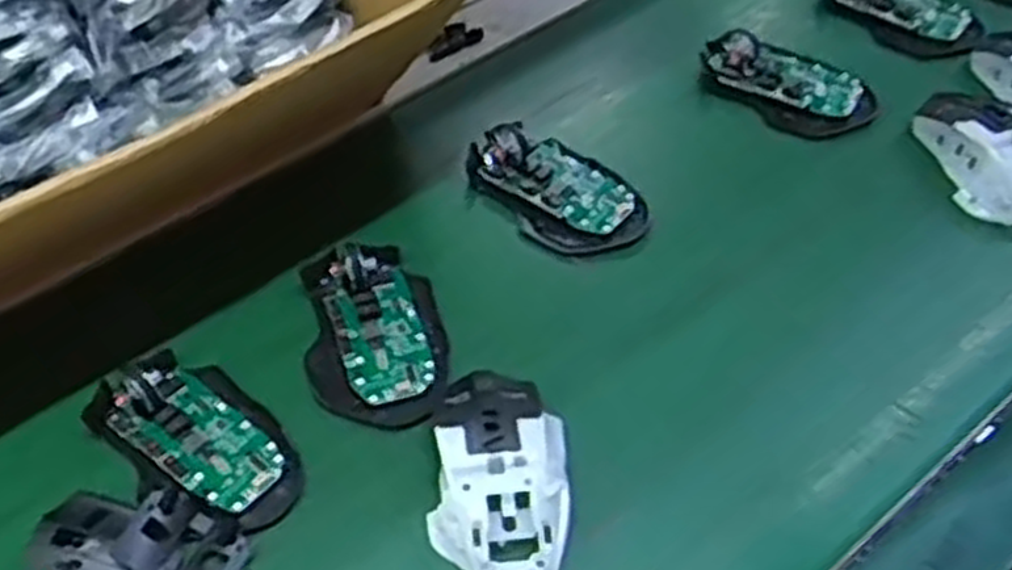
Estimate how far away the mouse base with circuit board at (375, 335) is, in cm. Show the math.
Endpoints: (373, 245), (373, 427)
Real size ≈ 9.8 cm
Apparent size = 427 − 245 = 182 px
Focal length ≈ 1000 px
Depth = focal length × real size / apparent size = 1000 × 9.8 / 182 = 53.8 cm
